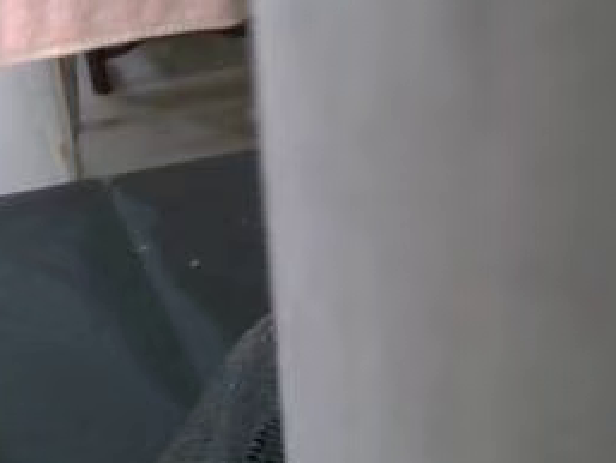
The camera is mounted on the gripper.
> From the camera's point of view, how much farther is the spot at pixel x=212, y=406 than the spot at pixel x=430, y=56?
3.5 cm
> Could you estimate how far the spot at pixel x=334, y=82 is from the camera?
4.8 cm
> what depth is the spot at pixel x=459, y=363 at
5.1 cm
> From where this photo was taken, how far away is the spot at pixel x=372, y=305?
5.2 cm
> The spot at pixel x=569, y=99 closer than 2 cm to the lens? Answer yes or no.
no
